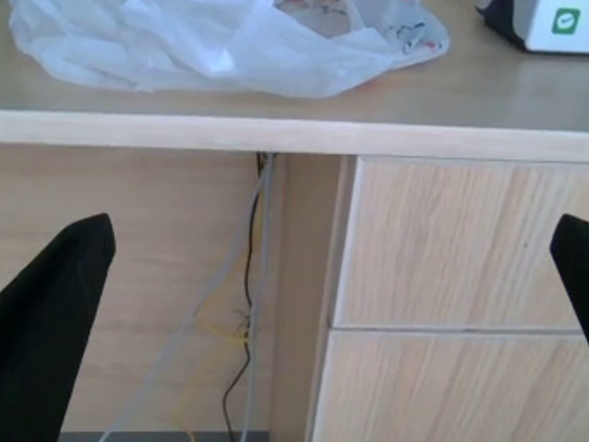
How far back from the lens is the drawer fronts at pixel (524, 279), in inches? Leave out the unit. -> 16.1
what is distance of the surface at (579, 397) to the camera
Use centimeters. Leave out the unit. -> 50.2
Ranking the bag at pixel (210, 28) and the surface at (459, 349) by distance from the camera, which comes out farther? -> surface at (459, 349)
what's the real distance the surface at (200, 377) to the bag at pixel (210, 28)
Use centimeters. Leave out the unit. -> 91.8
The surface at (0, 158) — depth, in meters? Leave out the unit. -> 0.798
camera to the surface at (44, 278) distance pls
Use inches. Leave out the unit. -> 3.9
